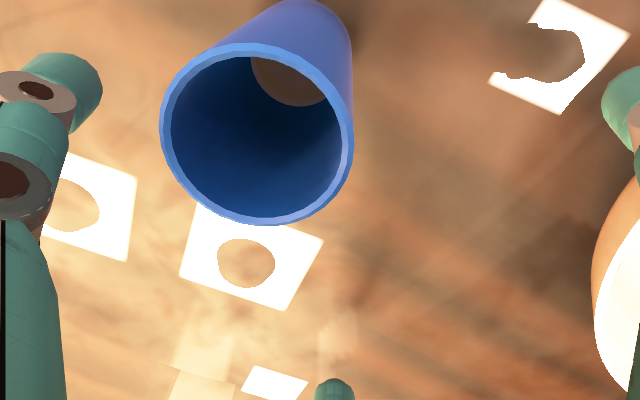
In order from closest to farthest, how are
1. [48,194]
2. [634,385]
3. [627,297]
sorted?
1. [634,385]
2. [48,194]
3. [627,297]

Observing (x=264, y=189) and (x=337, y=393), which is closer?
(x=264, y=189)

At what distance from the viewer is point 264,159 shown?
0.126 metres

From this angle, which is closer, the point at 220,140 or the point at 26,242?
the point at 26,242

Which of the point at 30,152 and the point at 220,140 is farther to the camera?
the point at 220,140

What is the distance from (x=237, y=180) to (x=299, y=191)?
1.7 cm

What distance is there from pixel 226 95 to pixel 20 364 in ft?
0.297

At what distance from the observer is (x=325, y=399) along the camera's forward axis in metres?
0.204

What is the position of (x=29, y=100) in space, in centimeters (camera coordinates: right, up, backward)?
(-7.6, 2.6, -10.9)

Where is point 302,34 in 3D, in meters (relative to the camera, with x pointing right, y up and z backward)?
(-0.004, 0.039, -0.098)

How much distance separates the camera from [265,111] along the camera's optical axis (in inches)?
6.13

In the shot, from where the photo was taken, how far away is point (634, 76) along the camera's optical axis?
124 mm

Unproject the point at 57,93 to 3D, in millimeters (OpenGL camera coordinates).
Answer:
(-74, 30, -118)

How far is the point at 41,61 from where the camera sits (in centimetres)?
12.7

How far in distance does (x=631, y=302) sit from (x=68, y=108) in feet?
0.826

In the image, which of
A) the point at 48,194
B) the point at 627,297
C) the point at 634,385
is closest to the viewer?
the point at 634,385

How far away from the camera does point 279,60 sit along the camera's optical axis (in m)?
0.080

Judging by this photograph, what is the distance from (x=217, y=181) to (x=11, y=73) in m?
0.066

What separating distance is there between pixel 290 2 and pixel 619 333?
209 millimetres

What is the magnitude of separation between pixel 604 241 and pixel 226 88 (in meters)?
0.157

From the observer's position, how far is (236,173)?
113mm

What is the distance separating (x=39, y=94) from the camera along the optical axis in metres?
0.112

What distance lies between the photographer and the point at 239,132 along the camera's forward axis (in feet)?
0.426
